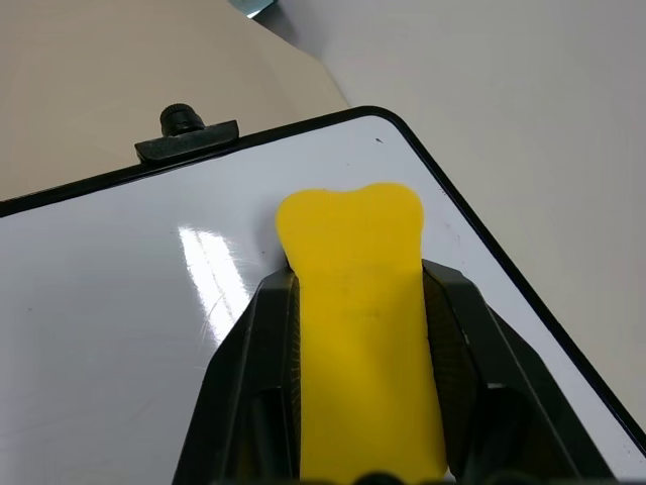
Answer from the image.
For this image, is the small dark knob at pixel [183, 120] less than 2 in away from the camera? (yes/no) No
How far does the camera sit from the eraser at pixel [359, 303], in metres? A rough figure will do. Looks like 0.09 m.
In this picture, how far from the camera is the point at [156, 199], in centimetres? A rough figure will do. Looks like 11 cm.
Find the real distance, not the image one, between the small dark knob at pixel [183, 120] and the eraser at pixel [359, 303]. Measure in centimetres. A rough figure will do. The distance is about 7 cm.
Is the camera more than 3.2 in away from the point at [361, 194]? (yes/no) Yes
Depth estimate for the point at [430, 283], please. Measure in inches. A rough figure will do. 3 in from the camera.
